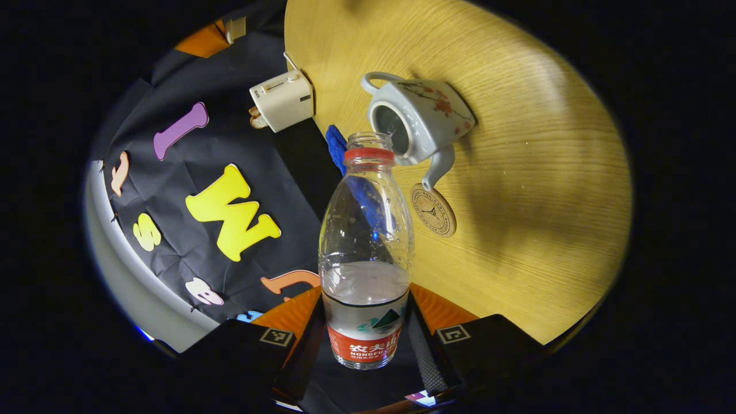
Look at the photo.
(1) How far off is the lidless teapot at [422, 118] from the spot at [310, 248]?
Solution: About 0.630m, straight-line.
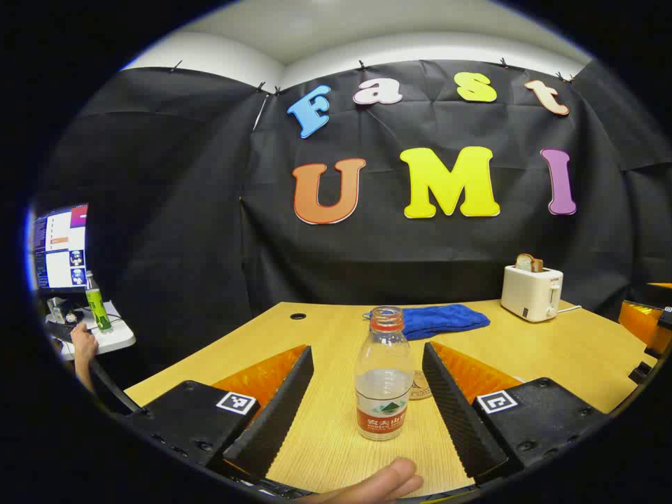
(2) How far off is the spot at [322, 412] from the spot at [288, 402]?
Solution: About 0.229m, straight-line.
